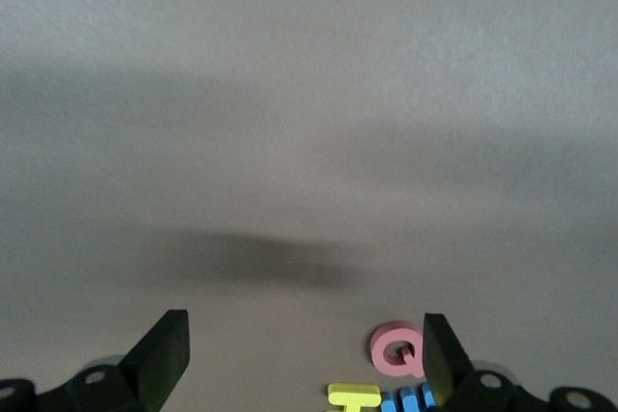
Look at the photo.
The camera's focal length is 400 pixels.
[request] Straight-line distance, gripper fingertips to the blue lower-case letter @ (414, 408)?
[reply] 12.4 cm
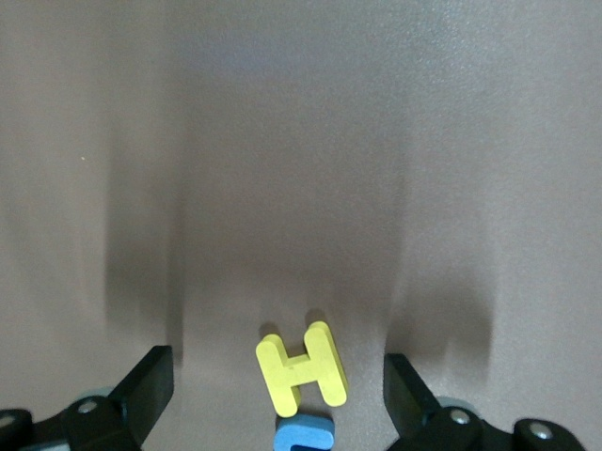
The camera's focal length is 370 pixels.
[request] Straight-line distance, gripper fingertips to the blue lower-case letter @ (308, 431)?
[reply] 3.0 cm
